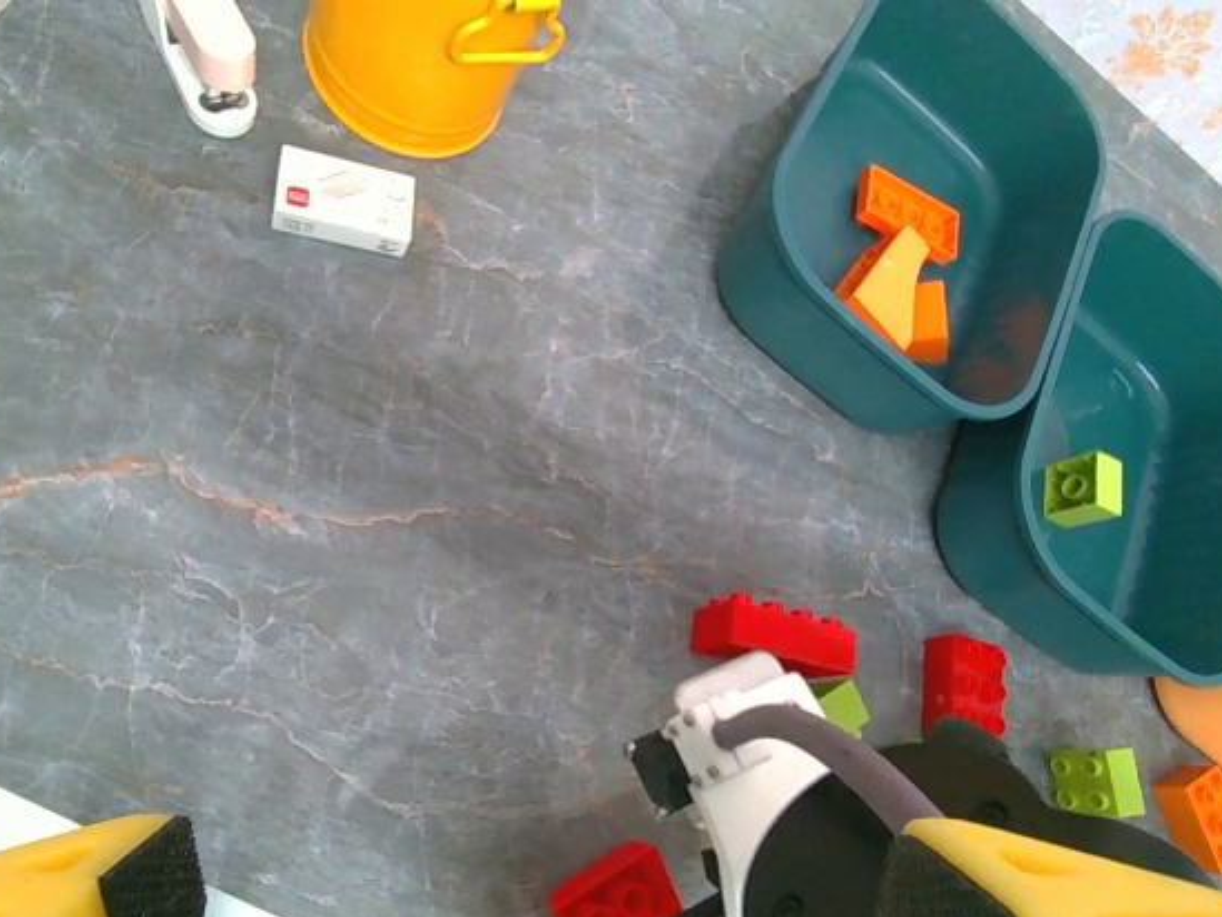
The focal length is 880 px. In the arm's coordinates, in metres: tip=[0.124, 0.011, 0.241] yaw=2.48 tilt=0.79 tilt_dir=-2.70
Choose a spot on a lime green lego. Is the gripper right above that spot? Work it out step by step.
Lime green lego: pixel (1098, 780)
Going straight down, the gripper lands at: (272, 783)
Gap right in the image ≈ 0.386 m
Gap up in the image ≈ -0.007 m
Image right, in the arm's axes = (cos(yaw), sin(yaw)) = (cos(2.48), sin(2.48)) = (-0.789, 0.614)
Image up, in the arm's axes = (-sin(yaw), cos(yaw)) = (-0.614, -0.789)
Move = gap right × image right + gap up × image up = 0.386 × (-0.789, 0.614) + (-0.007) × (-0.614, -0.789) = (-0.300, 0.243) m
New position = tip + move = (0.124, 0.011) + (-0.300, 0.243) = (-0.176, 0.254) m
Distance to move = √((-0.300)² + 0.243²) = 0.386 m
Lined up (within 0.02 m)? 0.386 ≥ 0.02, so no
